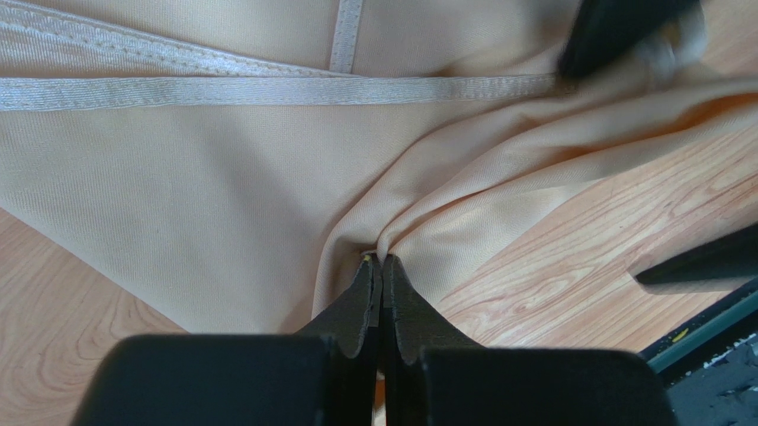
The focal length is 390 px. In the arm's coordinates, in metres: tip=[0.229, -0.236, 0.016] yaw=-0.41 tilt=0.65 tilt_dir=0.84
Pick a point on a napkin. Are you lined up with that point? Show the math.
Napkin: pixel (222, 178)
Spot straight below the gripper: (377, 257)
Error right in the image ≈ -0.057 m
Error up in the image ≈ 0.035 m
Image right, in the arm's axes = (cos(yaw), sin(yaw)) = (cos(-0.41), sin(-0.41)) = (0.917, -0.399)
Image up, in the arm's axes = (-sin(yaw), cos(yaw)) = (0.399, 0.917)
Move = error right × image right + error up × image up = -0.057 × (0.917, -0.399) + 0.035 × (0.399, 0.917) = (-0.038, 0.055) m
Goal = tip + move = (0.229, -0.236) + (-0.038, 0.055) = (0.191, -0.181) m
Distance to move = √((-0.038)² + 0.055²) = 0.067 m
Lined up (within 0.02 m)? 0.067 ≥ 0.02, so no
